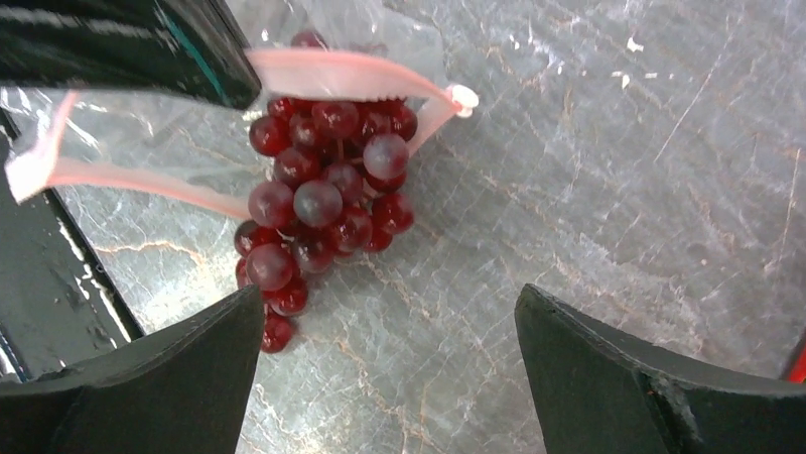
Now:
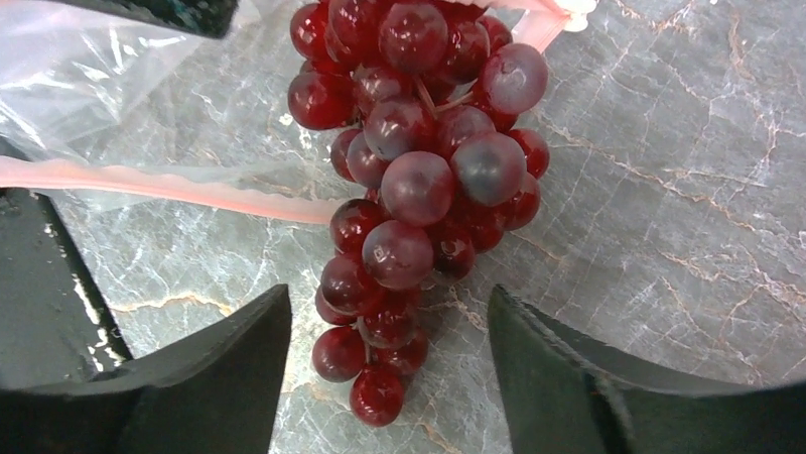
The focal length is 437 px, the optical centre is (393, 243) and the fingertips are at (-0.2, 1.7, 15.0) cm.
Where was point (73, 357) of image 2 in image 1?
[60, 286]
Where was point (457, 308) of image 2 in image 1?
[368, 266]
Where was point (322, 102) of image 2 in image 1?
[275, 138]
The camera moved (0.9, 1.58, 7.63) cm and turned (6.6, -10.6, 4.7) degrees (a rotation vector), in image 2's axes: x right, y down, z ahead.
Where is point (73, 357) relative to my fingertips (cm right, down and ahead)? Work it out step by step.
Same point in image 1: (60, 286)
Lens distortion: small
With the camera's turn undone = (60, 286) rotated by (-6.6, 10.6, -4.7) degrees = (174, 352)
Shift in x = 174 - 73 = 101 px
Pixels from centre = 174 - 393 = -219 px
Depth = (focal length * move right - pixels from centre * move ahead) / shift = (437 * 0.9 - (-219) * 7.63) / 101 = (393.3 - (-1670.97)) / 101 = 2064.27 / 101 = 20.4 cm
Right of the camera ≈ -15.2 cm
Down from the camera ≈ 5.4 cm
Offset = (right, down, depth) - fingertips = (-15.2, 5.4, 20.4) - (-0.2, 1.7, 15.0) = (-15.0, 3.7, 5.4) cm
Is that point where the fingertips would close? no
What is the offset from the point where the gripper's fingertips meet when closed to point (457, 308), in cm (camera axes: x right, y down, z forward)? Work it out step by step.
Same point in image 1: (368, 266)
Lens distortion: small
With the camera's turn undone = (368, 266) rotated by (-6.6, 10.6, -4.7) degrees = (454, 316)
Shift in y = 316 - 308 = 8 px, too small to triangulate
Depth by eye ≈ 17.7 cm
Right of the camera = (x - centre x) * depth / focal length = (457 - 393) * 17.7 / 437 = 2.6 cm
Down from the camera = (y - centre y) * depth / focal length = (308 - 243) * 17.7 / 437 = 2.6 cm
Offset = (right, down, depth) - fingertips = (2.6, 2.6, 17.7) - (-0.2, 1.7, 15.0) = (2.8, 0.9, 2.7) cm
Is that point where the fingertips would close? no
